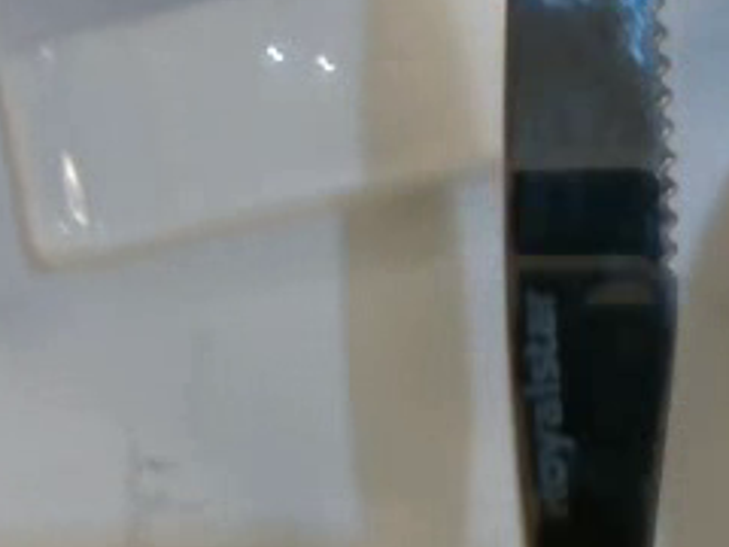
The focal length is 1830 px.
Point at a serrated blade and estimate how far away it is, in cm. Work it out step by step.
Location: (593, 296)
Endpoints: (507, 209), (665, 205)
Apparent size = √((665 - 507)² + (209 - 205)²) = 158 px
Physical size ≈ 1.3 cm
Depth = focal length × physical size / apparent size = 1830 × 1.3 / 158 = 15.1 cm
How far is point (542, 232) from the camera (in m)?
0.156
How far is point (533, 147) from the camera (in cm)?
15.6
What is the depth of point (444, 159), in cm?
25.8
